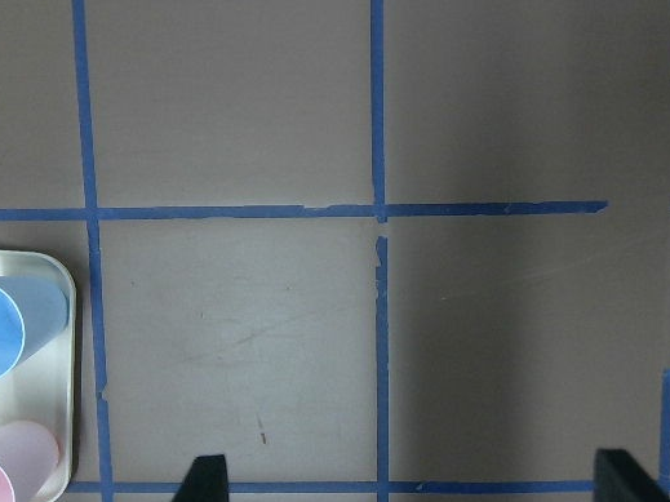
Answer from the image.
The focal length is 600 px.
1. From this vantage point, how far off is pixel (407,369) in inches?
around 20.0 in
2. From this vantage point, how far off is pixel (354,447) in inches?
around 20.4 in
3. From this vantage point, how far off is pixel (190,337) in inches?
around 20.3 in
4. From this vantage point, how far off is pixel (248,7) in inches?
around 19.0 in
